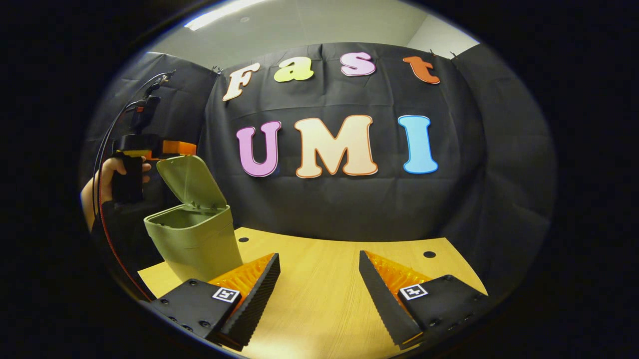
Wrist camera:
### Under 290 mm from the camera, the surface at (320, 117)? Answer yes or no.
no

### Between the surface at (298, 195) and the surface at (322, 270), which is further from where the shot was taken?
the surface at (298, 195)

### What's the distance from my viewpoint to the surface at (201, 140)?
901 mm

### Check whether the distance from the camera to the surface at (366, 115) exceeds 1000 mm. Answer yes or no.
no

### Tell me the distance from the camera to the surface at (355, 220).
720 mm

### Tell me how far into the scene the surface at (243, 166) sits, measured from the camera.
819 mm

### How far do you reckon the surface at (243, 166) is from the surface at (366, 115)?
686 mm

